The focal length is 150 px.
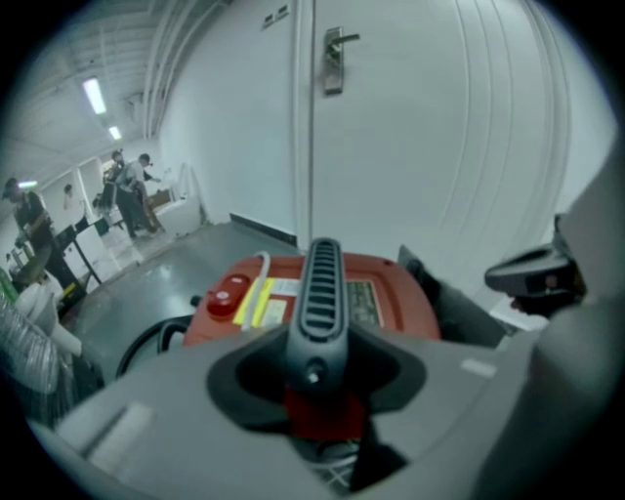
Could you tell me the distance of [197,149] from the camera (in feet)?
4.134

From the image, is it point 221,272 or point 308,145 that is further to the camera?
point 221,272

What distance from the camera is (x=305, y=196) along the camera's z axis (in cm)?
72.6

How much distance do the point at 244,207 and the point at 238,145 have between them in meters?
0.491

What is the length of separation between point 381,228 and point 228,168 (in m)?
1.267

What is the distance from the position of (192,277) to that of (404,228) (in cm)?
113.6

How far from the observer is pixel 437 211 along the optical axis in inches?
16.78

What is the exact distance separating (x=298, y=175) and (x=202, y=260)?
2.748 feet

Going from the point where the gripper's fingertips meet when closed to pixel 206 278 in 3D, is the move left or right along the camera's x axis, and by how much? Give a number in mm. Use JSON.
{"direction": "left", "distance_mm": 627}

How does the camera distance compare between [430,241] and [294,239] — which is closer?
[430,241]

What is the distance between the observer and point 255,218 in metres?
1.131

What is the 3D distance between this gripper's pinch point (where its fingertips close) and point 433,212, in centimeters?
56.9

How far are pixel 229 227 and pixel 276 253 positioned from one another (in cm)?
70.8

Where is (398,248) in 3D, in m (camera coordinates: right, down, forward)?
(0.367, -0.004, 0.583)

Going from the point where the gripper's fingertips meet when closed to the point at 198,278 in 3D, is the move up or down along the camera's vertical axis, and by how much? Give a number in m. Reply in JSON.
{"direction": "down", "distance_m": 0.120}

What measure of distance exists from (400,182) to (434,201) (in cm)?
13.9

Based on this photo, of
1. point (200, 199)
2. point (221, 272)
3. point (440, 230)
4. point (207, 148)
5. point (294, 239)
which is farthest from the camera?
point (200, 199)

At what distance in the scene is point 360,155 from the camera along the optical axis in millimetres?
491

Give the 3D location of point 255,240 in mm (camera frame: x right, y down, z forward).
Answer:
(-438, -65, 1058)

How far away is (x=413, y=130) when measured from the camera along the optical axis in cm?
34.7

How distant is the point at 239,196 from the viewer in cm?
113.3

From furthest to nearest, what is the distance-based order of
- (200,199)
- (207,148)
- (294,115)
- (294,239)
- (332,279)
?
(200,199), (207,148), (294,239), (294,115), (332,279)

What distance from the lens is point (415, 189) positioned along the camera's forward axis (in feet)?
1.451

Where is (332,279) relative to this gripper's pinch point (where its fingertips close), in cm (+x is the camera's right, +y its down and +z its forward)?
(0.6, -3.0, 0.1)

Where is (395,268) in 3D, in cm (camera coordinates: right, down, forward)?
(9.7, 2.2, 16.2)

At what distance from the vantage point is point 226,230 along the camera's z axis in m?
1.210

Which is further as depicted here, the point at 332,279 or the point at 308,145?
the point at 308,145
